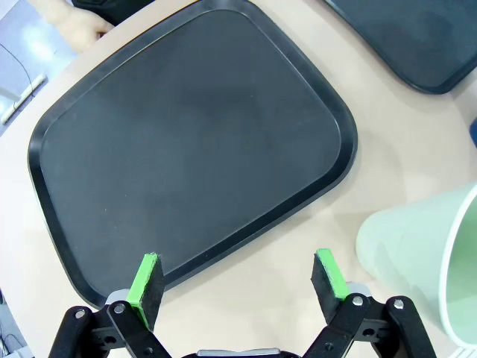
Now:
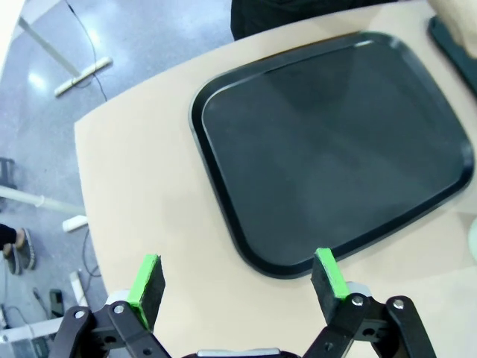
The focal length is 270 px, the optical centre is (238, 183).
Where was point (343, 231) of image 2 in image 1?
[166, 259]
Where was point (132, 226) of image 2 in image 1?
[15, 267]
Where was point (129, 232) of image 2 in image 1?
[15, 273]
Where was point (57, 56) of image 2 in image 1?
out of view
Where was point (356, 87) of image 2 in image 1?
[177, 80]
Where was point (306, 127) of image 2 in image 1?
[120, 147]
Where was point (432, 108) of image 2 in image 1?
[287, 76]
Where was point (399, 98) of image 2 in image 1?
[235, 77]
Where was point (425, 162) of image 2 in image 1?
[271, 156]
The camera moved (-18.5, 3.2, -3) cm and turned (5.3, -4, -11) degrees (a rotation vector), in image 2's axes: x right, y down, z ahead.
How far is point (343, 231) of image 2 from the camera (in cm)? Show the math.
Match in image 1: (166, 259)
Lens distortion: too large to triangulate
Depth by eye ≈ 28.2 cm
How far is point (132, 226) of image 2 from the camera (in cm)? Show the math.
Match in image 1: (15, 267)
Lens distortion: too large to triangulate
Depth by eye ≈ 32.1 cm
